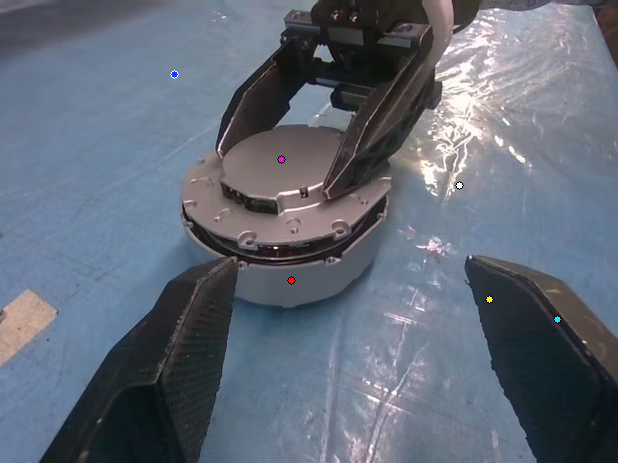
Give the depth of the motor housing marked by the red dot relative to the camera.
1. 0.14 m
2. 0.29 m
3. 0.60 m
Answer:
1.
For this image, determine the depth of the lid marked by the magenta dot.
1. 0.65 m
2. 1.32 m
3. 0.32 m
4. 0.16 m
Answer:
4.
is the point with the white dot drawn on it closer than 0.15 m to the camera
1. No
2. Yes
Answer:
1.
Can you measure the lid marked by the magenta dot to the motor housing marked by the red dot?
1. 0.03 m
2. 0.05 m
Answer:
2.
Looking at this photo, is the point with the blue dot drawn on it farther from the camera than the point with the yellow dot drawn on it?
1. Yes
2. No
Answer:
1.
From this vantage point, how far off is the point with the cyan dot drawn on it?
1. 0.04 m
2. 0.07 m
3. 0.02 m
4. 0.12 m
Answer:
2.
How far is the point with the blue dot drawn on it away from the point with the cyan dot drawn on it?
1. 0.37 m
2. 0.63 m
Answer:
1.
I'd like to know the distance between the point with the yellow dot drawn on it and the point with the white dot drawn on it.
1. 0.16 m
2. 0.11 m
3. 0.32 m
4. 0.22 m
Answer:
1.
